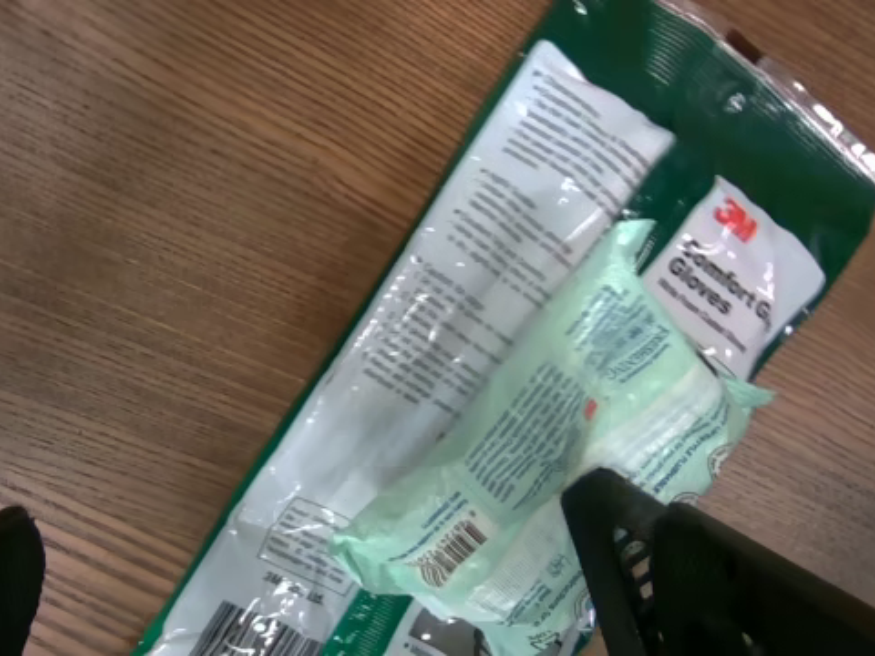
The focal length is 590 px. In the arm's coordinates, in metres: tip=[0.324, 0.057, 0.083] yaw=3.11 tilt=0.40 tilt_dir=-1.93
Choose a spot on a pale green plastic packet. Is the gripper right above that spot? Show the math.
Pale green plastic packet: pixel (606, 398)
Spot straight below the gripper: (309, 419)
Gap right in the picture ≈ 0.079 m
Gap up in the picture ≈ 0.010 m
Picture right, in the arm's axes = (cos(yaw), sin(yaw)) = (cos(3.11), sin(3.11)) = (-1.000, 0.032)
Picture up, in the arm's axes = (-sin(yaw), cos(yaw)) = (-0.032, -1.000)
Move = gap right × picture right + gap up × picture up = 0.079 × (-1.000, 0.032) + 0.010 × (-0.032, -1.000) = (-0.079, -0.007) m
Target = tip + move = (0.324, 0.057) + (-0.079, -0.007) = (0.245, 0.050) m
Distance to move = √((-0.079)² + (-0.007)²) = 0.079 m
Lined up (within 0.02 m)? 0.079 ≥ 0.02, so no
